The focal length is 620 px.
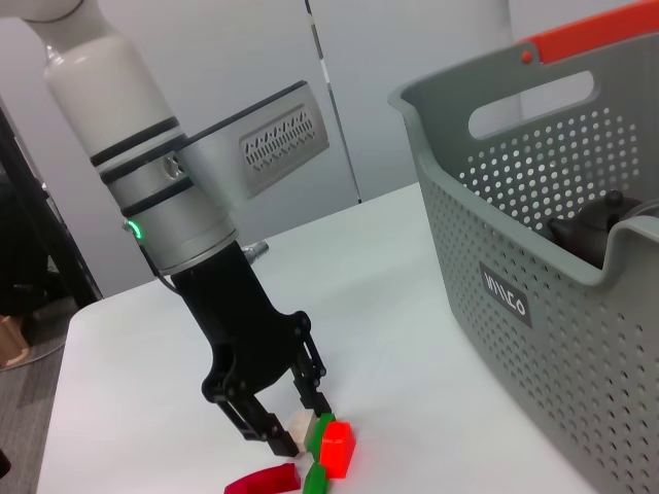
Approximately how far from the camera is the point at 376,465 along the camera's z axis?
0.41m

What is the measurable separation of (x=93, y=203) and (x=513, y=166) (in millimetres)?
599

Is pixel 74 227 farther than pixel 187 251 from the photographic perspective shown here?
Yes

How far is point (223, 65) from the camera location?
31.79 inches

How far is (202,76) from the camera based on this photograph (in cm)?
81.1

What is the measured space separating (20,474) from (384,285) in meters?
1.50

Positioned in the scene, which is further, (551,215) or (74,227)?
(74,227)

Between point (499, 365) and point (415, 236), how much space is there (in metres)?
0.28

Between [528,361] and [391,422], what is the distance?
0.405 ft

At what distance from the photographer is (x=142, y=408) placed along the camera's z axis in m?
0.54

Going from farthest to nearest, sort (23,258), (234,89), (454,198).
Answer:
1. (23,258)
2. (234,89)
3. (454,198)

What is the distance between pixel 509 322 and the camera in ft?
1.21

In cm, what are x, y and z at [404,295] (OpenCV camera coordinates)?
(6.3, 4.2, 57.9)

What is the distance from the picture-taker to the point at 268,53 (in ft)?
2.65

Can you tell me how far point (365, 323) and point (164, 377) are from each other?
0.19 m

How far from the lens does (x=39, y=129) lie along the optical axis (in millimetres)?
818

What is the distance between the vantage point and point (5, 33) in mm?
757

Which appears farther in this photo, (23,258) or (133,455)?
(23,258)

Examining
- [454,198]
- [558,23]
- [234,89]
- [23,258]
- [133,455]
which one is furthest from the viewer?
[23,258]

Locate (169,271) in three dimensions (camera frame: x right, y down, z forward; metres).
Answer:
(-0.100, 0.013, 0.376)

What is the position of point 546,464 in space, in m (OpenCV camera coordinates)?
(0.126, 0.129, 0.377)

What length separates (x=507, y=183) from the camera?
0.53 metres

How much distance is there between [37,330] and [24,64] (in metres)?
1.84
